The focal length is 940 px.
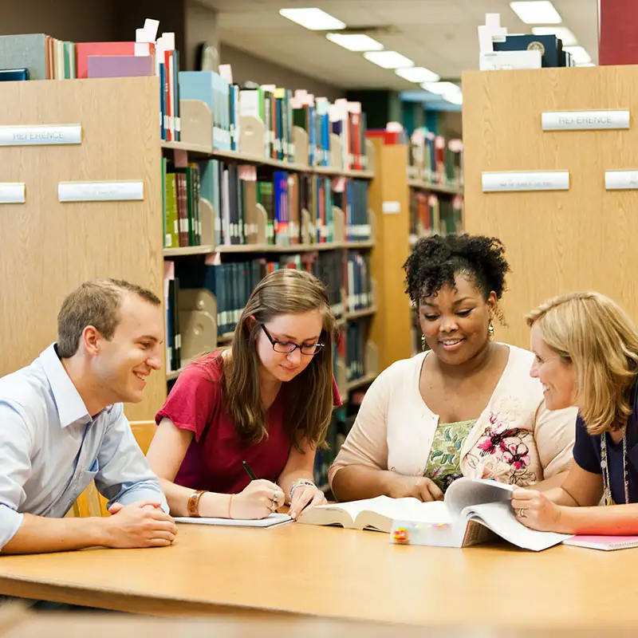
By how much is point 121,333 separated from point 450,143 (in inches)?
331

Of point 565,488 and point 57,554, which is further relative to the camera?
point 565,488

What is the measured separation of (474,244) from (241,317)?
0.68m

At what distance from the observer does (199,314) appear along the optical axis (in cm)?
404

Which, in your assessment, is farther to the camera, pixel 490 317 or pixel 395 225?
pixel 395 225

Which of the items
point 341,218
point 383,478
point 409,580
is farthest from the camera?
point 341,218

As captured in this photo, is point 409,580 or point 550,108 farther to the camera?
point 550,108

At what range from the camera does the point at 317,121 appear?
5.90 meters

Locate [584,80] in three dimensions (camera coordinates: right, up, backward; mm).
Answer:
(911, 815, -3219)

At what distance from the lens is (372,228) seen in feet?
23.0

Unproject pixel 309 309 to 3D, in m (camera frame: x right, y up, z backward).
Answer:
(-0.02, 0.02, -2.34)

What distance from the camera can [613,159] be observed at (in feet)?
10.6

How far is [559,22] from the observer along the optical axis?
28.3 ft

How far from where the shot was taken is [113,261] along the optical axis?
328 centimetres

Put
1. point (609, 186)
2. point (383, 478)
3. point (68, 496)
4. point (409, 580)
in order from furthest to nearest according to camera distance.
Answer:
point (609, 186) > point (383, 478) > point (68, 496) > point (409, 580)

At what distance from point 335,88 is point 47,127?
32.6ft

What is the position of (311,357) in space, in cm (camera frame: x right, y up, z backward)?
(-2, -10, -236)

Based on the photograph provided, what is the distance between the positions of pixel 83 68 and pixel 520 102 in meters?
1.60

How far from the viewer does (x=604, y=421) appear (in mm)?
1921

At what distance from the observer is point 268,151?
4.93 meters

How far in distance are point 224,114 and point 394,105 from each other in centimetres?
951

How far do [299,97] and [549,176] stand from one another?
2.74 meters

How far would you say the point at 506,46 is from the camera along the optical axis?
334cm
